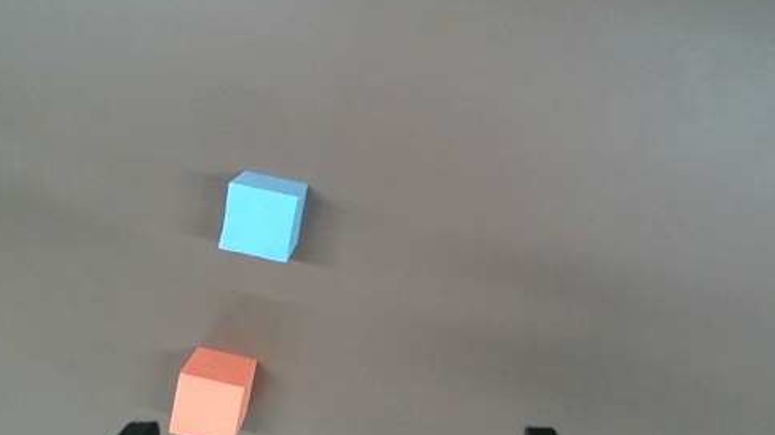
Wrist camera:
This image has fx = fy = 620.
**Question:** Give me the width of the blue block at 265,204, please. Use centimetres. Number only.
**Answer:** 6.3

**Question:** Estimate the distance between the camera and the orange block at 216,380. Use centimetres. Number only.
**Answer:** 56.7

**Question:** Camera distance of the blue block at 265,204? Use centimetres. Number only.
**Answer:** 51.7

